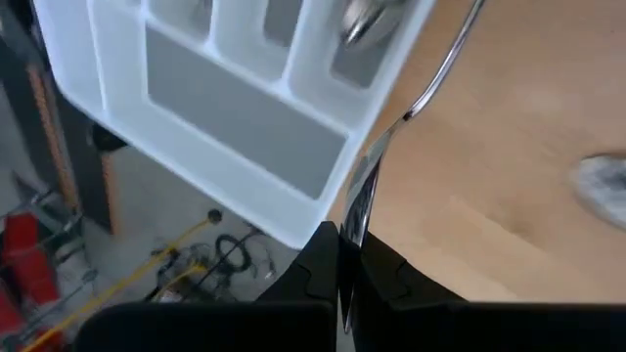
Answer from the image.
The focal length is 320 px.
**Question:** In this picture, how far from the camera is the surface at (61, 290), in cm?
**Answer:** 302.4 cm

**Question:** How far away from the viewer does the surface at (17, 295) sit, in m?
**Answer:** 2.654 m

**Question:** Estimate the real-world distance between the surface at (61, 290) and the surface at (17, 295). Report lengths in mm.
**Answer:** 387 mm

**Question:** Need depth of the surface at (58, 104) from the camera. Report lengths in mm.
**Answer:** 2055 mm

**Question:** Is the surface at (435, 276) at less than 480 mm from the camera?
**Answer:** Yes

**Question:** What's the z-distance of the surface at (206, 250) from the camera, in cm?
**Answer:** 218.9 cm

